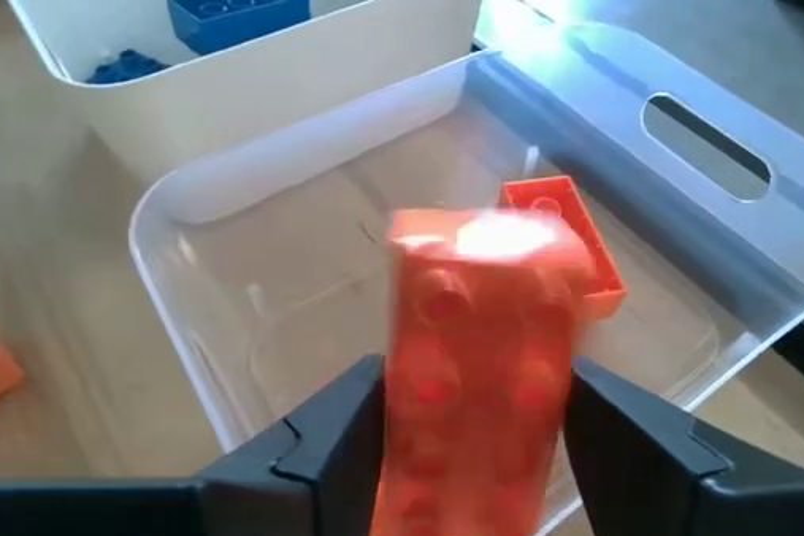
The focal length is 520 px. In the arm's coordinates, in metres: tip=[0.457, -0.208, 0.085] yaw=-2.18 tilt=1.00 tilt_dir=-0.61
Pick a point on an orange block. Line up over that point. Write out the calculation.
Orange block: pixel (476, 381)
Where the gripper would land: (479, 373)
Error right in the image: about -0.003 m
Error up in the image: about -0.011 m
Image right, in the arm's axes = (cos(yaw), sin(yaw)) = (cos(-2.18), sin(-2.18)) = (-0.572, -0.820)
Image up, in the arm's axes = (-sin(yaw), cos(yaw)) = (0.820, -0.572)
Move = error right * image right + error up * image up = -0.003 * (-0.572, -0.820) + (-0.011) * (0.820, -0.572) = (-0.007, 0.009) m
Goal = tip + move = (0.457, -0.208) + (-0.007, 0.009) = (0.450, -0.199) m
Distance to move = sqrt((-0.007)^2 + 0.009^2) = 0.011 m
Lined up before moving (within 0.02 m)? 0.011 < 0.02, so yes
